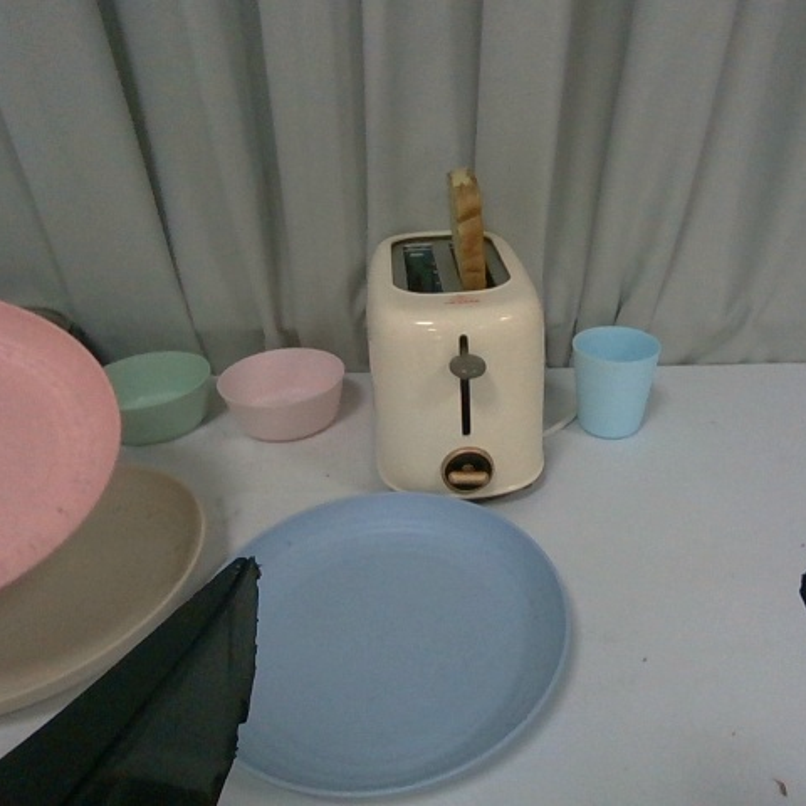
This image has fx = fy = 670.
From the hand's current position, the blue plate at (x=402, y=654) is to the left.
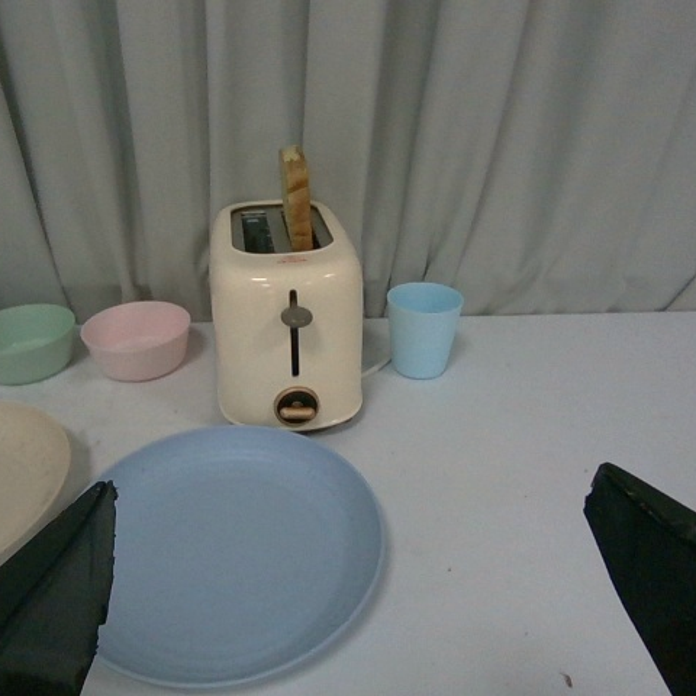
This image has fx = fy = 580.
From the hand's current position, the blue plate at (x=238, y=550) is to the left.
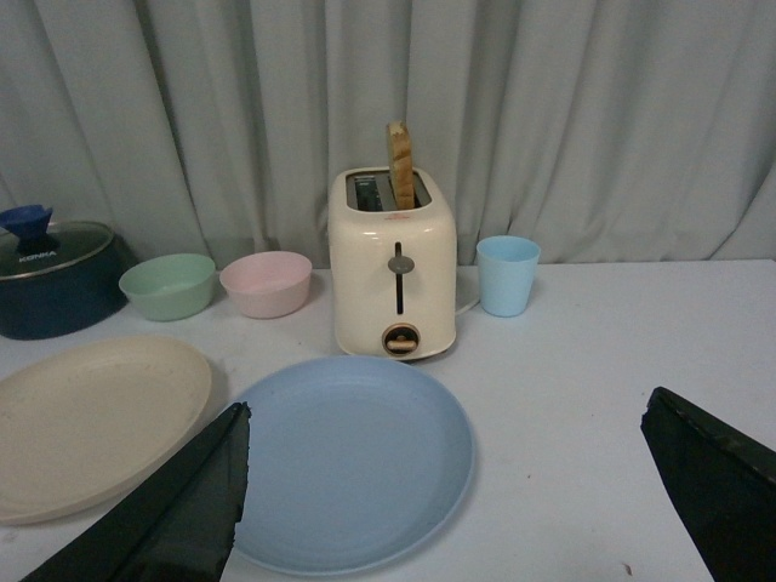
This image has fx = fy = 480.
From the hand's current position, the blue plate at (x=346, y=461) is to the left.
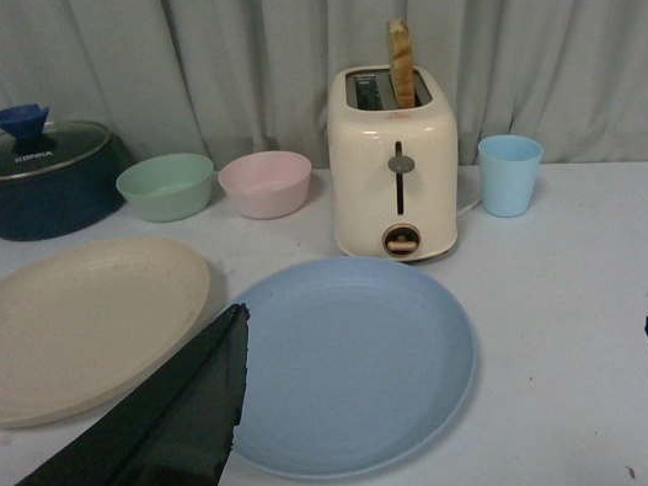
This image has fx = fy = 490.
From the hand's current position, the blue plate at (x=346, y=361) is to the left.
